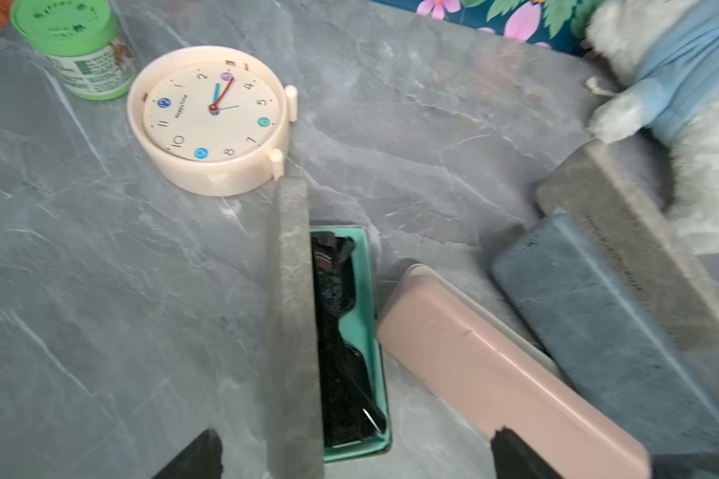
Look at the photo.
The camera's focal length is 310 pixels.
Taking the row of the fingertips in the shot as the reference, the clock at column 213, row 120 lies above it.
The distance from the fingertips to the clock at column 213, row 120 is 27 cm.
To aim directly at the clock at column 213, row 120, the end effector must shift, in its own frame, up.
